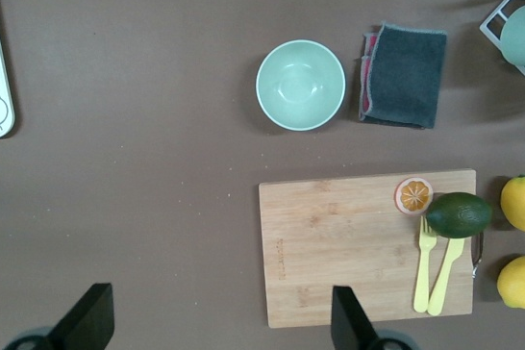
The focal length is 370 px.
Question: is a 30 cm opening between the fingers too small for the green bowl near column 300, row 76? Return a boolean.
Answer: False

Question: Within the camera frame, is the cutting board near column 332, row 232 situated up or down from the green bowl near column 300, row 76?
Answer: Down.

